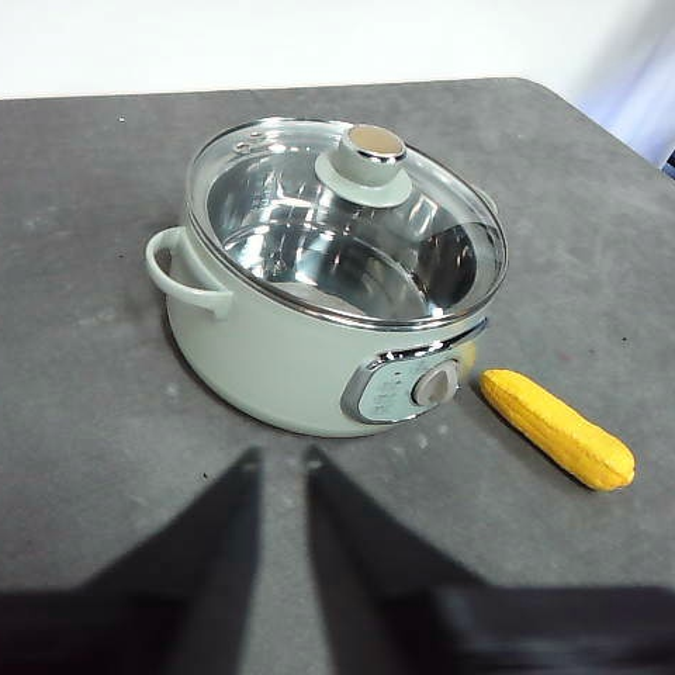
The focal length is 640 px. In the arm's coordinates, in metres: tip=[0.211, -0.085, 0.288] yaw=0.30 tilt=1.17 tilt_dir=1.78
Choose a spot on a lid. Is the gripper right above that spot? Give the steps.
Lid: at (287, 213)
Going straight down, the gripper lands: below the picture
Offset right in the picture ≈ 0.042 m
Offset up in the picture ≈ 0.389 m
Picture right, in the arm's axes = (cos(yaw), sin(yaw)) = (cos(0.30), sin(0.30)) = (0.955, 0.296)
Picture up, in the arm's axes = (-sin(yaw), cos(yaw)) = (-0.296, 0.955)
Move = offset right * picture right + offset up * picture up = 0.042 * (0.955, 0.296) + 0.389 * (-0.296, 0.955) = (-0.075, 0.384) m
New position = tip + move = (0.211, -0.085) + (-0.075, 0.384) = (0.136, 0.299) m
Distance to move = sqrt((-0.075)^2 + 0.384^2) = 0.391 m
Lined up (within 0.02 m)? 0.391 >= 0.02, so no
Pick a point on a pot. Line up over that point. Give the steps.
Pot: at (258, 359)
Going straight down, the gripper lands: below the picture
Offset right in the picture ≈ 0.021 m
Offset up in the picture ≈ 0.217 m
Picture right, in the arm's axes = (cos(yaw), sin(yaw)) = (cos(0.30), sin(0.30)) = (0.955, 0.296)
Picture up, in the arm's axes = (-sin(yaw), cos(yaw)) = (-0.296, 0.955)
Move = offset right * picture right + offset up * picture up = 0.021 * (0.955, 0.296) + 0.217 * (-0.296, 0.955) = (-0.044, 0.213) m
New position = tip + move = (0.211, -0.085) + (-0.044, 0.213) = (0.167, 0.128) m
Distance to move = sqrt((-0.044)^2 + 0.213^2) = 0.217 m
Lined up before moving (within 0.02 m)? 0.217 >= 0.02, so no
